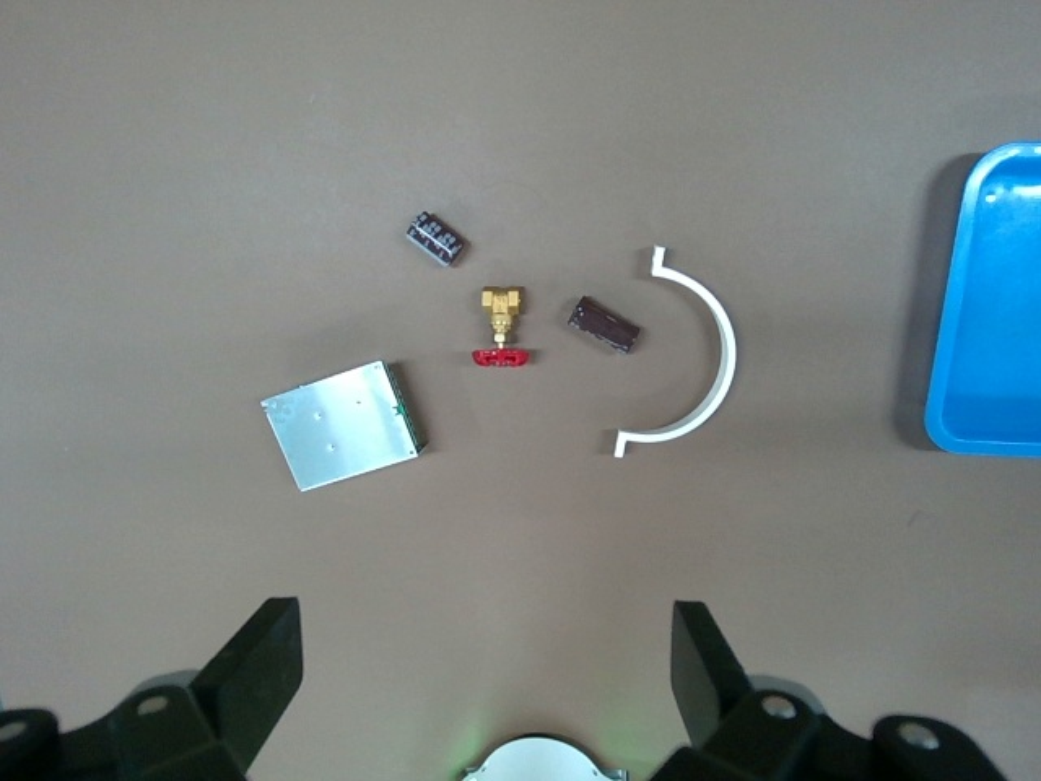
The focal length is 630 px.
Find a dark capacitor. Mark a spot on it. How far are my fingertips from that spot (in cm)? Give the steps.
Where the fingertips would meet: pixel (486, 635), depth ~ 16.4 cm
Dark capacitor: pixel (436, 238), depth ~ 56.7 cm
Forward = object depth - fingertip depth = 56.7 - 16.4 = 40.3 cm
Right of the fingertips ~ -7.0 cm
Down from the fingertips ~ -20.5 cm
Total distance = sqrt(forward**2 + right**2 + down**2) = sqrt(40.3**2 + (-7.0)**2 + (-20.5)**2) = 45.8 cm
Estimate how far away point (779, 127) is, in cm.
54.3
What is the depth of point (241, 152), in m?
0.591
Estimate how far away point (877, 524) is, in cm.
61.6
